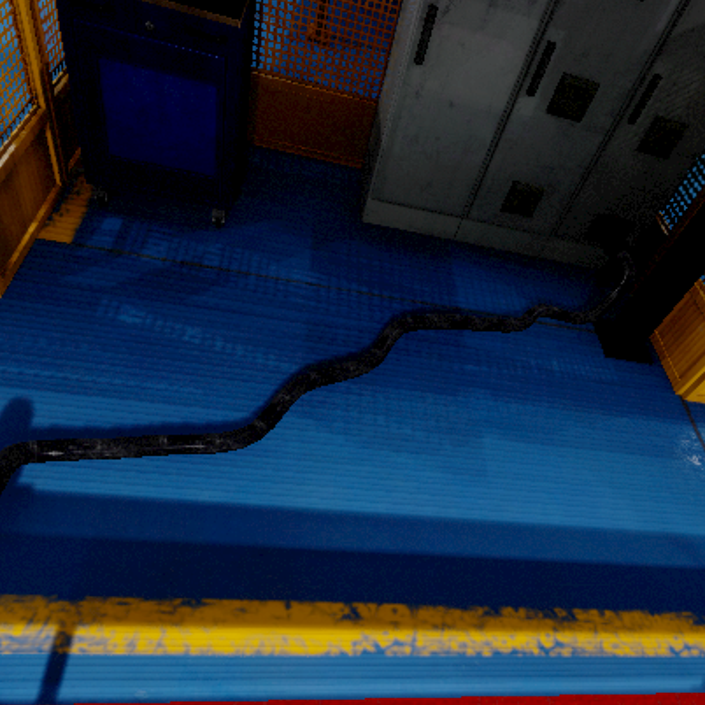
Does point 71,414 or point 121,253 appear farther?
point 121,253

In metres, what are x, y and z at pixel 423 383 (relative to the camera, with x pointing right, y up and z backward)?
(0.42, -0.18, -3.15)

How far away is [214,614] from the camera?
7.07 feet

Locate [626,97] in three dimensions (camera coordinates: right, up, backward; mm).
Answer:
(1698, 1564, -3351)

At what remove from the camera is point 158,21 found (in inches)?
111

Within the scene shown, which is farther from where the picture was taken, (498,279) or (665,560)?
(498,279)

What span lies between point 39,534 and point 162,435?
568mm

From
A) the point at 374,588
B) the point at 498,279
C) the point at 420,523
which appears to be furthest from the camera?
the point at 498,279

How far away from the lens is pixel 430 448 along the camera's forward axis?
2857 mm

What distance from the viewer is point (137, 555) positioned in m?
2.25

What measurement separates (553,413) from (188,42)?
8.91 ft

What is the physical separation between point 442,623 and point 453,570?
9.4 inches

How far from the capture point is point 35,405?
8.57ft

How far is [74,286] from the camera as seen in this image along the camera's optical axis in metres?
3.12

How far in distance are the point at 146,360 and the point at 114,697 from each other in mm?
1483

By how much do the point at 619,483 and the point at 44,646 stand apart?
107 inches

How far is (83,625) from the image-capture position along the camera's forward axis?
206 cm

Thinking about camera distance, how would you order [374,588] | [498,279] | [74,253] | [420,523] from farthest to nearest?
[498,279] → [74,253] → [420,523] → [374,588]

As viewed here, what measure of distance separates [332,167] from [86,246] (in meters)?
1.94

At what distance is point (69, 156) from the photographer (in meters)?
3.69

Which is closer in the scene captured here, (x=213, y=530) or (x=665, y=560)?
(x=213, y=530)

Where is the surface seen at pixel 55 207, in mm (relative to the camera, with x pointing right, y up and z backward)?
(-1694, 827, -3499)

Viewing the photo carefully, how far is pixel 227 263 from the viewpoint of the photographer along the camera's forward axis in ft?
11.4
